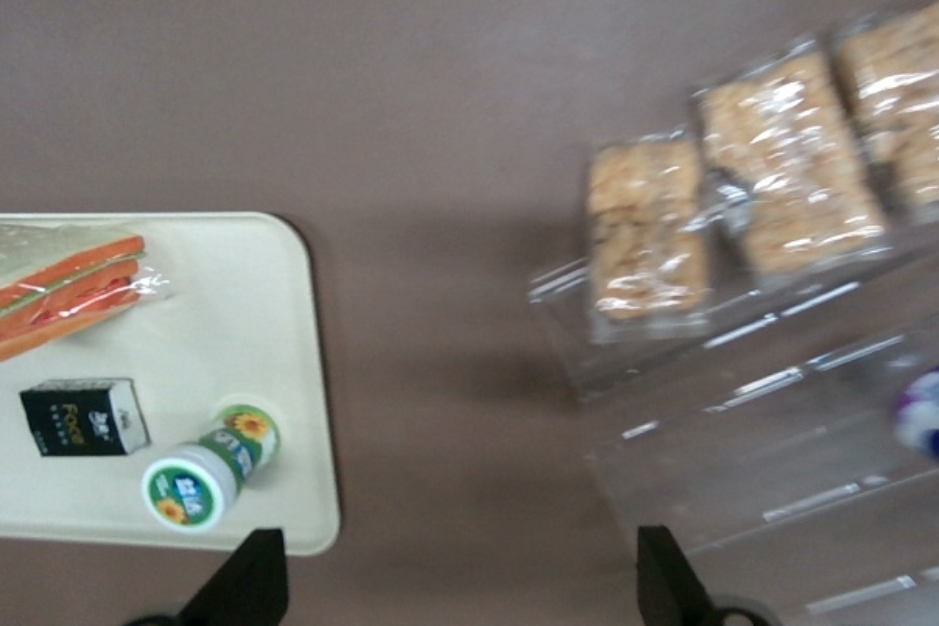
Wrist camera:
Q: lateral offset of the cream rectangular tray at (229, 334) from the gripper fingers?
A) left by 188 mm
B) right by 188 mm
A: A
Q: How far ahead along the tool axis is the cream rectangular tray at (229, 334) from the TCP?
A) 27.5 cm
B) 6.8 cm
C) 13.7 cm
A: A
